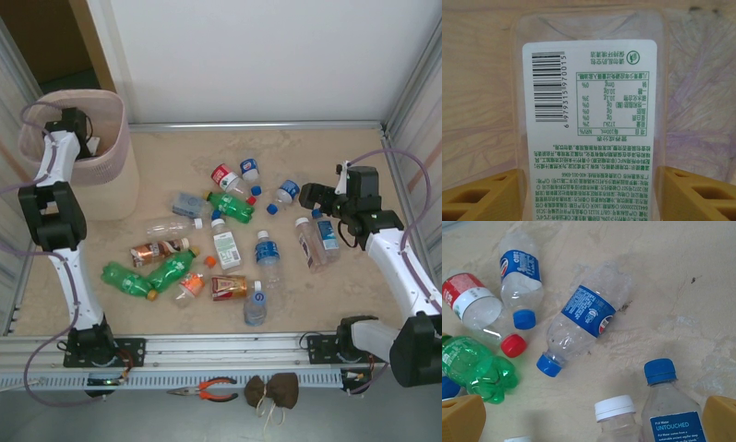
> What's farther from the viewpoint: the point at (x=447, y=326) or the point at (x=680, y=428)?
the point at (x=447, y=326)
> Length of the straight line joining the point at (x=695, y=320) and the point at (x=586, y=427)?
182 mm
> Along the viewing direction, how far away is the point at (x=695, y=320)?
257 mm
> Seen from the camera, which is farther off, the point at (x=668, y=320) or the point at (x=526, y=300)?
the point at (x=526, y=300)
> Estimate depth: the point at (x=490, y=228).
457 mm
> What is the depth value of the point at (x=586, y=427)?
262 mm
